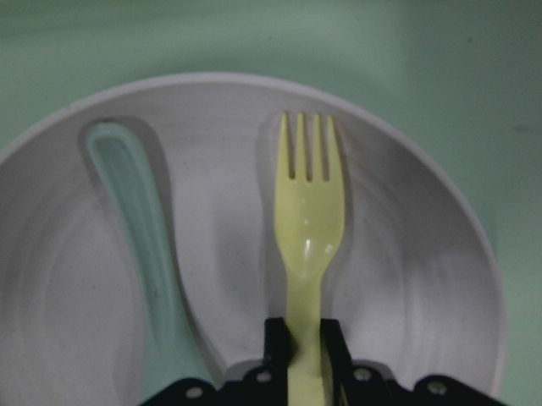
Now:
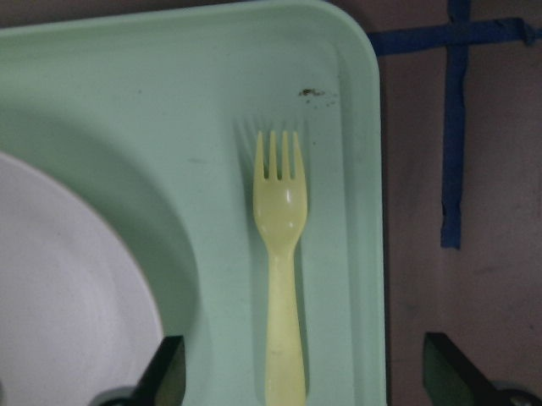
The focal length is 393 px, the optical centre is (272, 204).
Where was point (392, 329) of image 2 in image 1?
out of view
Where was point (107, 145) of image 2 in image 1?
[420, 108]
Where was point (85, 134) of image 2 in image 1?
[396, 95]
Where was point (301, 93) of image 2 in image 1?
out of view
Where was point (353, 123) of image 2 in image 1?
out of view
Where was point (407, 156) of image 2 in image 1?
out of view
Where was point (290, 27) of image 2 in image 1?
out of view
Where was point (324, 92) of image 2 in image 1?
out of view
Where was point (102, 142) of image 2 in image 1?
[415, 104]
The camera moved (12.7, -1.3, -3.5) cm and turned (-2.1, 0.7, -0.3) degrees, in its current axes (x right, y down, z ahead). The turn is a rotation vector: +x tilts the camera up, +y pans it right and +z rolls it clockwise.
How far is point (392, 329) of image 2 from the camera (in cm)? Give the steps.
Match in image 1: out of view, so can't triangulate
Estimated depth ≈ 21.0 cm
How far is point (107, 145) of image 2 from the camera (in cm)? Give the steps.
Match in image 1: (420, 108)
Lens distortion: small
Corrected for the turn = (420, 108) rotated by (2.1, -0.7, 0.3) degrees = (416, 94)
Disparity in x = 416 − 107 = 309 px
Pixels from centre = 416 − 272 = 144 px
Depth = (focal length × move right − pixels from centre × move ahead) ÷ disparity = (393 × 12.7 − 144 × (-3.5)) ÷ 309 = (4991.1 − (-504)) ÷ 309 = 5495.1 ÷ 309 = 17.8 cm
